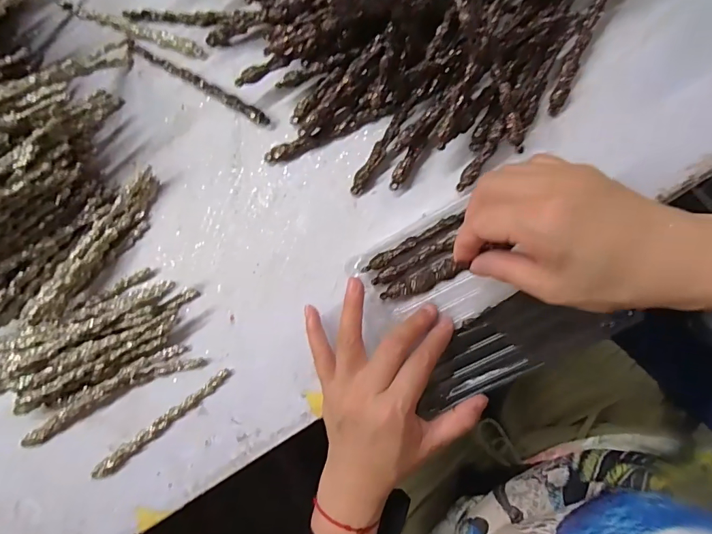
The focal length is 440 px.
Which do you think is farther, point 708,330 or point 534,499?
point 708,330

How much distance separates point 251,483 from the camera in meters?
0.64

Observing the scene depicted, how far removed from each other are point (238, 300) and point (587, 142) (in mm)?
313

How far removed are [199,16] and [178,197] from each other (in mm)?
159

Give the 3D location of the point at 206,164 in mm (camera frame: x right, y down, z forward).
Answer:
(-130, -89, 404)

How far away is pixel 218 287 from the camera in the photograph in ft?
1.30

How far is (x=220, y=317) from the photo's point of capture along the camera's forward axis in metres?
0.39

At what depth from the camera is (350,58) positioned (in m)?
0.36

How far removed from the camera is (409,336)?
12.81 inches

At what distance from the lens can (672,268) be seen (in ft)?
0.71

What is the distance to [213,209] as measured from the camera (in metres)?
0.40

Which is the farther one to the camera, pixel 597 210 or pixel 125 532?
pixel 125 532

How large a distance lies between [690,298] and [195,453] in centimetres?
38.3

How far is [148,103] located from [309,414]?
0.31m

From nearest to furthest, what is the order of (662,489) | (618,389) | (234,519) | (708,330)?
(662,489), (618,389), (234,519), (708,330)

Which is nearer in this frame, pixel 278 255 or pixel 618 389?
pixel 278 255

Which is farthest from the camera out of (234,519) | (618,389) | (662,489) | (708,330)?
(708,330)

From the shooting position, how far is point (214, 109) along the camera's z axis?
404 mm

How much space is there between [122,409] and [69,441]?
0.06 meters

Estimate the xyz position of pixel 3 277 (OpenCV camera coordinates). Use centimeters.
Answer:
(-29.9, 1.0, 40.0)

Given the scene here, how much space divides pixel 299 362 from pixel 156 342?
124 mm

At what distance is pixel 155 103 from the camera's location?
41.7 centimetres

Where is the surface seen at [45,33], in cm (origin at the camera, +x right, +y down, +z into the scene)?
(-28.6, -21.5, 44.5)
